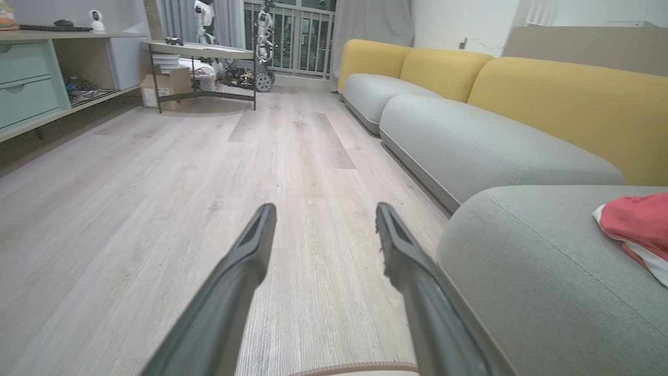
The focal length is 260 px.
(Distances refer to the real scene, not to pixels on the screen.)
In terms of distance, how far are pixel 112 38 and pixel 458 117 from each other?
197.9 centimetres

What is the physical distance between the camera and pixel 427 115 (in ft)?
4.207

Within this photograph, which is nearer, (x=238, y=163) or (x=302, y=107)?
(x=238, y=163)

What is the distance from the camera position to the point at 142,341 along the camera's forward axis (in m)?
0.513

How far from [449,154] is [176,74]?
192.5cm

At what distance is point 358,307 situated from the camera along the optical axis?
2.132 feet

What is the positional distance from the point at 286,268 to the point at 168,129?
1346 mm

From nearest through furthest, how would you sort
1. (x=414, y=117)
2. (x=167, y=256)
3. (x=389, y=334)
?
(x=389, y=334), (x=167, y=256), (x=414, y=117)

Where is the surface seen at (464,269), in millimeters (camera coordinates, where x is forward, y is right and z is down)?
(570, 298, 204)

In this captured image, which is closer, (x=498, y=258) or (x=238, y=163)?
(x=498, y=258)

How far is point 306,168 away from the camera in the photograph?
131.5cm

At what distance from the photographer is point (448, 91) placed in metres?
1.935

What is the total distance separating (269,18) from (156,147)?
2189 mm

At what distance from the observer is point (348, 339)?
0.575 m

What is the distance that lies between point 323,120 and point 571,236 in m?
1.883

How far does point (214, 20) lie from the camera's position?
278.3cm

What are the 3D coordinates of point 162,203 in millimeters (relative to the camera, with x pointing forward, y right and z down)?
(920, -618, 90)

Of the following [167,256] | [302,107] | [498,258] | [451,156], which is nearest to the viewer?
[498,258]

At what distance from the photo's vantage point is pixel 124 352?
488 millimetres

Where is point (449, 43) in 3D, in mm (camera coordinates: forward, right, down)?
(2453, 1134, -1319)

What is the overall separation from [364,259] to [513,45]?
1896 millimetres

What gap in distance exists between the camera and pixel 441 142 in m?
1.106

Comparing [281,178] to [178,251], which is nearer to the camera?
[178,251]
